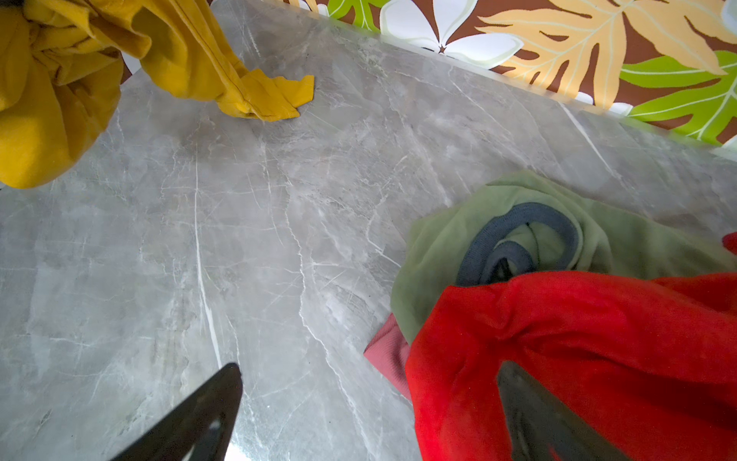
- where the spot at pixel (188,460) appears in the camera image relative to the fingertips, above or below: below
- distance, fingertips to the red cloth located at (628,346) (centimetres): 13.0
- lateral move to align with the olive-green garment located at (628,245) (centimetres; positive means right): 17.0
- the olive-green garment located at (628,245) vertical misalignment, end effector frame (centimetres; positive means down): -0.3
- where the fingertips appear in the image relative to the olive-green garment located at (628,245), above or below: below
